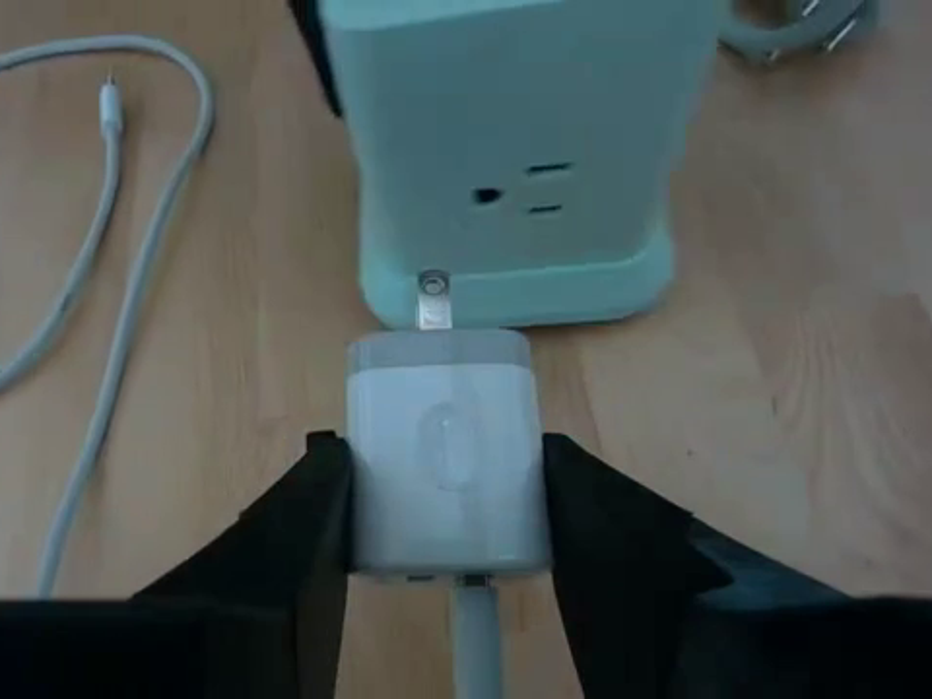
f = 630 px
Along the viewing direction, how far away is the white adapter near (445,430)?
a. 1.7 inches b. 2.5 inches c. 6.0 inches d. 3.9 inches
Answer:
d
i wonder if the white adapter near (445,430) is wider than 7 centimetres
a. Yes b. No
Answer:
b
